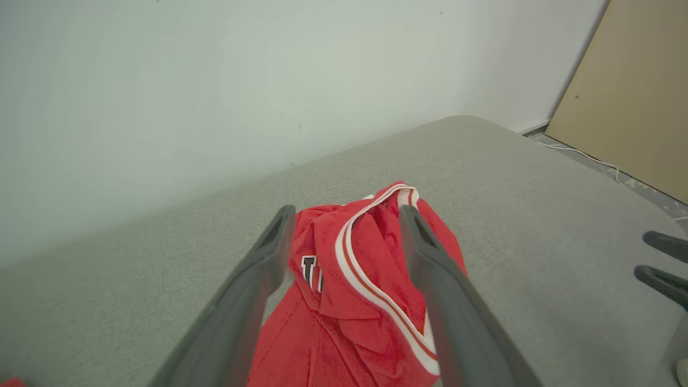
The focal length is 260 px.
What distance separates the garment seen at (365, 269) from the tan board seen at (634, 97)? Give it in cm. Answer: 152.7 centimeters
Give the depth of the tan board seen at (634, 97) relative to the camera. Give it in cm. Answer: 103.2 centimeters
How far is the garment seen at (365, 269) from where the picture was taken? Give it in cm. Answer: 21.1 centimeters
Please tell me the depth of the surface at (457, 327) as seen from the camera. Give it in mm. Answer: 60 millimeters
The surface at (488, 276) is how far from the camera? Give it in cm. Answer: 28.5 centimeters
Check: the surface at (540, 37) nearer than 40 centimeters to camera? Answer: no
